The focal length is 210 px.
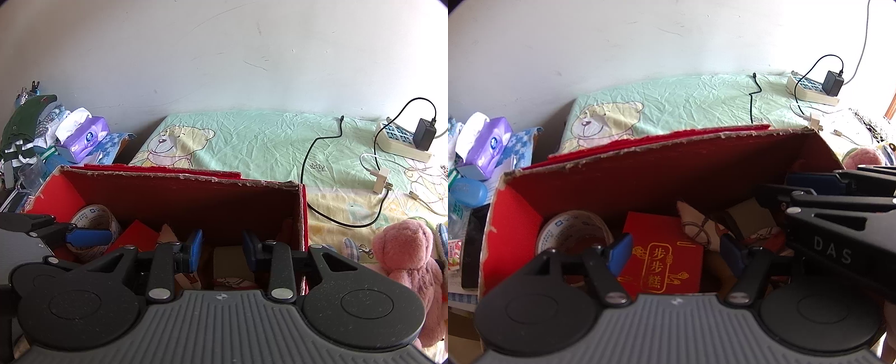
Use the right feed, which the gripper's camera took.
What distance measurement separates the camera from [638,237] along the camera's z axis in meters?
0.19

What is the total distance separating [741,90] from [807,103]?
189 mm

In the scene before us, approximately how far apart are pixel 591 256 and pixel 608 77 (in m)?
0.49

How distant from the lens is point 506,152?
0.36 m

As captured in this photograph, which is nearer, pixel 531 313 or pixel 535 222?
pixel 531 313

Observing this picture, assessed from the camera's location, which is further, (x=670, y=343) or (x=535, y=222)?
(x=535, y=222)

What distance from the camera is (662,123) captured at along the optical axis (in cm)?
37.5

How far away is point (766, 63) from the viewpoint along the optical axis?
20.11 inches

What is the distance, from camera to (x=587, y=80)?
43.8 cm

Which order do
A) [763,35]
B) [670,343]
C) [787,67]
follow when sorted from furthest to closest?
[787,67], [763,35], [670,343]

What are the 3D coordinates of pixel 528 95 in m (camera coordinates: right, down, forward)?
(-0.393, -0.240, 0.404)

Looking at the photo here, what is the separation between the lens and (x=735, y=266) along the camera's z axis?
107 mm

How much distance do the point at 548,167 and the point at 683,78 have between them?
45.9 centimetres

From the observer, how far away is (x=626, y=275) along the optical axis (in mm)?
171

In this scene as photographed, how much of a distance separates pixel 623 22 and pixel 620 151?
40.7 cm

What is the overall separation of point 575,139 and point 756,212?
33.1cm

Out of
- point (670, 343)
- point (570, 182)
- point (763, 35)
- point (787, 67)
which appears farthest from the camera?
point (787, 67)

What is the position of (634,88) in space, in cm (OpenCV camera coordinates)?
(-11.0, -24.3, 46.7)

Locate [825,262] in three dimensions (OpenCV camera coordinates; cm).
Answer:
(5.8, 3.0, 6.4)

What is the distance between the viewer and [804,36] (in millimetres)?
435

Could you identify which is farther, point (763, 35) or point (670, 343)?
point (763, 35)

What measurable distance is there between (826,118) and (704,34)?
1.219 feet

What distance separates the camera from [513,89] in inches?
14.56
